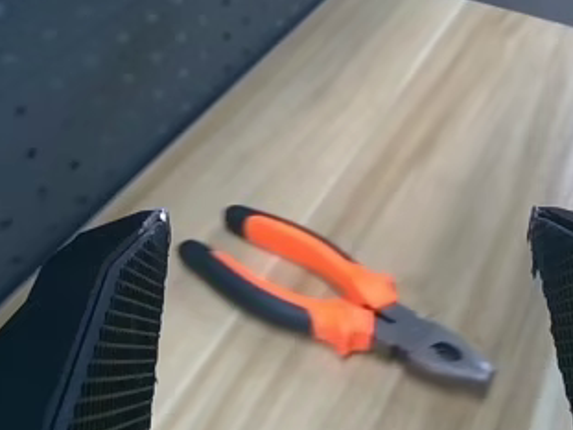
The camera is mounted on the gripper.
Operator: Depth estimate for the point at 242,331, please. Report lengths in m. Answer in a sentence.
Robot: The z-distance from the camera to the point at 242,331 is 0.335 m.
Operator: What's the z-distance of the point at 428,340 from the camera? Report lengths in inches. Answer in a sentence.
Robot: The distance between the lens and the point at 428,340 is 12.6 in.
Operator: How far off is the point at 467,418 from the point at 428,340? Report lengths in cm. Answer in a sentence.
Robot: Measured in 3D, the distance from the point at 428,340 to the point at 467,418 is 3.5 cm.
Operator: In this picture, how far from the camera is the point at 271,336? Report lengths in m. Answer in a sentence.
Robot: From the lens, the point at 271,336 is about 0.334 m away.
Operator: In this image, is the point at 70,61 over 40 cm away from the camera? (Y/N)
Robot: N.
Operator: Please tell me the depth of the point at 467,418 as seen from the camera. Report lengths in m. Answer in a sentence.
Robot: The distance from the camera to the point at 467,418 is 0.306 m.
